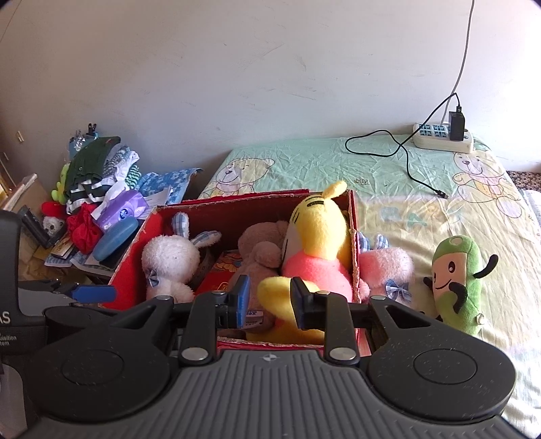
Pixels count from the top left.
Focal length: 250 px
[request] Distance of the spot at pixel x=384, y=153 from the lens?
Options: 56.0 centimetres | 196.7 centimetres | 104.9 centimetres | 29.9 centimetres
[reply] 56.0 centimetres
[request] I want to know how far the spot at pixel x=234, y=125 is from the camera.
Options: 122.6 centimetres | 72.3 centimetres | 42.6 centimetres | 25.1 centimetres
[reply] 72.3 centimetres
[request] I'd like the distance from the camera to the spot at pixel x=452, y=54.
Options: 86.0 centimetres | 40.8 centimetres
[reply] 40.8 centimetres
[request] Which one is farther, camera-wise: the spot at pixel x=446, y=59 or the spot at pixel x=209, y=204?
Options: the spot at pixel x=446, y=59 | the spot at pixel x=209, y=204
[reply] the spot at pixel x=446, y=59
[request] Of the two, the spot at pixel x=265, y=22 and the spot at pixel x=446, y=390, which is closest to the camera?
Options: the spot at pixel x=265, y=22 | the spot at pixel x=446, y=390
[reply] the spot at pixel x=446, y=390
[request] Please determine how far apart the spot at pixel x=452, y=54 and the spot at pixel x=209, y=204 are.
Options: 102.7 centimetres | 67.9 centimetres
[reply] 67.9 centimetres
